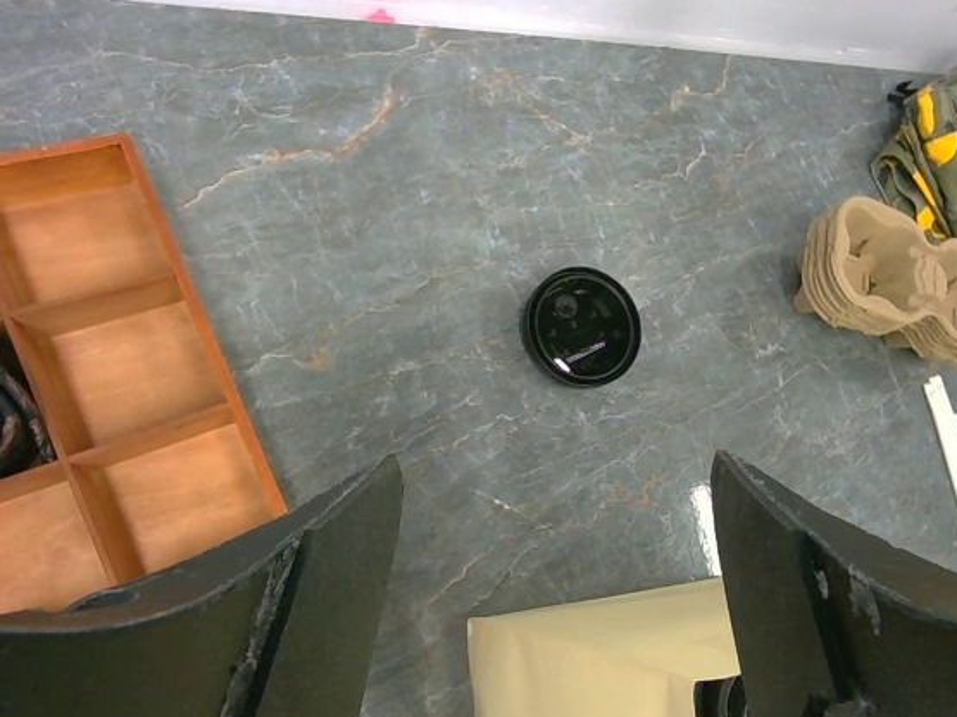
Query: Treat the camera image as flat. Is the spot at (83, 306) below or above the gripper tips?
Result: Above.
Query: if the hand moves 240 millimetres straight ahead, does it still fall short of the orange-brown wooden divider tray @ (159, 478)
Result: No.
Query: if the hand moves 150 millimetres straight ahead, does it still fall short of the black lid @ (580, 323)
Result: Yes.
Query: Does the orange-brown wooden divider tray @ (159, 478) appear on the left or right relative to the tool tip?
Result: left
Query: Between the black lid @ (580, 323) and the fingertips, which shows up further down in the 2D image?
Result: The fingertips.
